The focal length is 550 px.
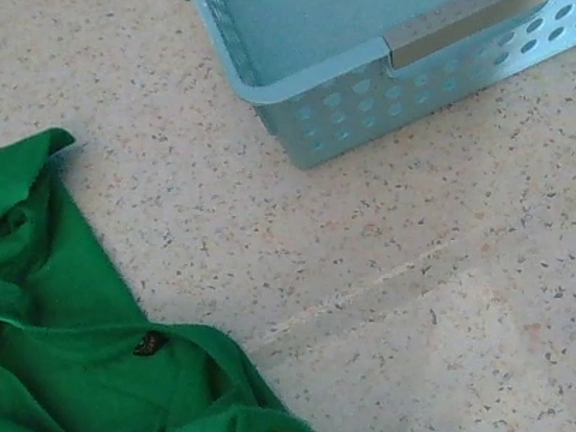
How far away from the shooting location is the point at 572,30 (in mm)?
277

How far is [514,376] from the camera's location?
0.791 feet

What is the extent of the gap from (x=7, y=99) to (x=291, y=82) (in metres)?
0.255

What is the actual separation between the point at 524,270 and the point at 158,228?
198mm

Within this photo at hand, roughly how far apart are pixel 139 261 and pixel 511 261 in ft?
0.655

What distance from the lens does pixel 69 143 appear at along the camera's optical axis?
35.7cm

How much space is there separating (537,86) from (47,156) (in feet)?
0.926

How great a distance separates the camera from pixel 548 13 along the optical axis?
0.257 meters

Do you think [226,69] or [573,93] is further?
[573,93]

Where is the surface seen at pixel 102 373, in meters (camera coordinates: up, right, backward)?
(-0.084, -0.099, -0.291)

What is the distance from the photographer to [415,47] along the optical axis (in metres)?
0.228

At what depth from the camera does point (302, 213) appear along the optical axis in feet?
0.987

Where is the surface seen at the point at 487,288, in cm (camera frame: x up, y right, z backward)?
(-3.5, 9.6, -26.0)

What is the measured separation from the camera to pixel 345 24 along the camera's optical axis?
338mm

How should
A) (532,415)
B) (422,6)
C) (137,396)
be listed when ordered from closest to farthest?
(532,415) → (137,396) → (422,6)

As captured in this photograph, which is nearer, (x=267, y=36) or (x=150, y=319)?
(x=150, y=319)

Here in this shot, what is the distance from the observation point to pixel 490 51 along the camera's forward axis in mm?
267
